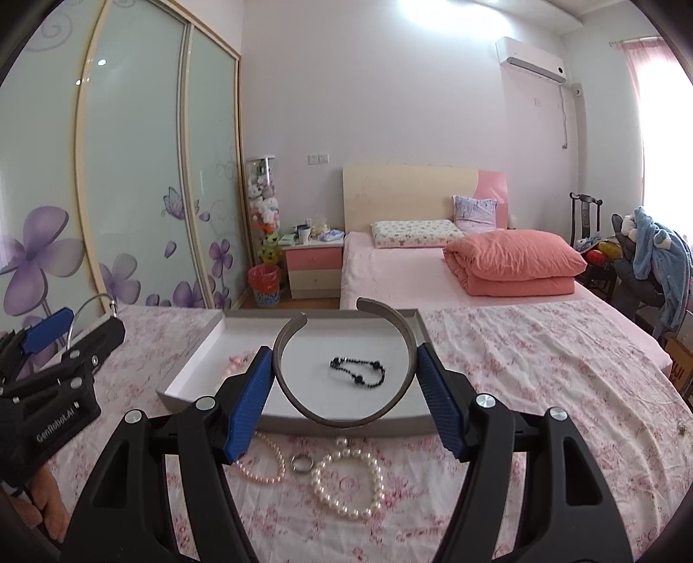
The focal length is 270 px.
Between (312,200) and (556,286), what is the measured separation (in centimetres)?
191.8

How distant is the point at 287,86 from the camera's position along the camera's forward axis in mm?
1826

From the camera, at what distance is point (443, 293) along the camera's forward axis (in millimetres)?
1184

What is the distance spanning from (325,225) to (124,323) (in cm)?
186.9

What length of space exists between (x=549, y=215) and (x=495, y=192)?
2.685 feet

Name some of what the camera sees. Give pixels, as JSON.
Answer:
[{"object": "ring", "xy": [302, 462]}, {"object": "white pearl bracelet", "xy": [323, 477]}, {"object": "dark grey open cuff", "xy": [347, 422]}, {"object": "pink pearl strand", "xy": [264, 474]}]

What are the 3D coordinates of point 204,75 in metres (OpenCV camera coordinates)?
(-0.998, -1.446, 1.257)

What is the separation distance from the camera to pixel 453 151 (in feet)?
6.572

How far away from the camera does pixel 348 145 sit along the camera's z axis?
2.031m

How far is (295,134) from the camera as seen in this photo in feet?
6.554

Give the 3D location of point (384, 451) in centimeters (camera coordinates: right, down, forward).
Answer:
(3.6, 16.2, 21.4)

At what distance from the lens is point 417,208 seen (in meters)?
2.121

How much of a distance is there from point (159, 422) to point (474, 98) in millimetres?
2712

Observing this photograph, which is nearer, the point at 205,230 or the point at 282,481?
the point at 282,481

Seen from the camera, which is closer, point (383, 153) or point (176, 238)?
point (176, 238)

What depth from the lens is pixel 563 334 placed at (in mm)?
341

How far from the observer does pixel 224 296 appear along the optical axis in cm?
183.9
